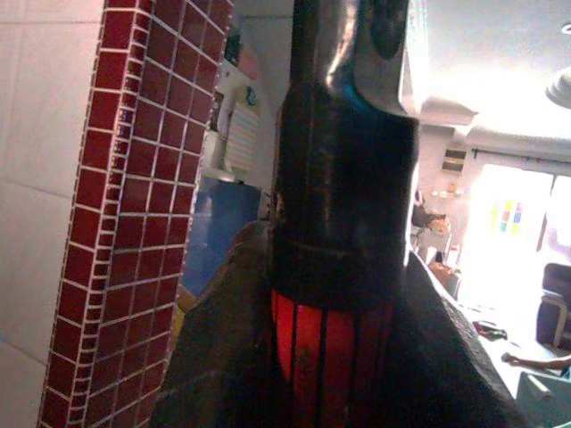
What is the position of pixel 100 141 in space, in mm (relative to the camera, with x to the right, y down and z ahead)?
(-221, -86, 429)

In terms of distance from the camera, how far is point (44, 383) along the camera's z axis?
1.575 ft

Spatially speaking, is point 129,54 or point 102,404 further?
point 102,404

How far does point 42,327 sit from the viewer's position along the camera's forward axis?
1.598 feet

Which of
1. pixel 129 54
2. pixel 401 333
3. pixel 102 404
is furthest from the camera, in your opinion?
pixel 102 404

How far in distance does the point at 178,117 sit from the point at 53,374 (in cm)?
37.3

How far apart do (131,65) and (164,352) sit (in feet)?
1.455

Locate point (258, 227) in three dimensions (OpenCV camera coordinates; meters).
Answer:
(-0.006, 0.003, 0.080)

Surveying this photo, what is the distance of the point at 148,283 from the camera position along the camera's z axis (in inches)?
20.76

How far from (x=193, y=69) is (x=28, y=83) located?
22.3 centimetres

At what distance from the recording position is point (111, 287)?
0.469 metres

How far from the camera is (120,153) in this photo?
1.402 ft

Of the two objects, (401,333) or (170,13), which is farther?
(170,13)

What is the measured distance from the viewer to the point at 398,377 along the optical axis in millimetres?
61

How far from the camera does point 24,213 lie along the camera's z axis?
0.503 metres

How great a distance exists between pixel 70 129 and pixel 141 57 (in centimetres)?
13.5

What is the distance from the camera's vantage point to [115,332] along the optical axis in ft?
1.611

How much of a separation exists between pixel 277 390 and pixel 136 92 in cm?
43.4

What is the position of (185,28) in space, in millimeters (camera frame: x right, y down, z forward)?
(-129, -235, 459)

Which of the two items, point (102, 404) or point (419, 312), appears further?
point (102, 404)

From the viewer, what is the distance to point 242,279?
6.6cm

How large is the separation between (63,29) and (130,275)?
325 millimetres

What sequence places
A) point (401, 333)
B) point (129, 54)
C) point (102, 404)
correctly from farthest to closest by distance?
point (102, 404) > point (129, 54) > point (401, 333)
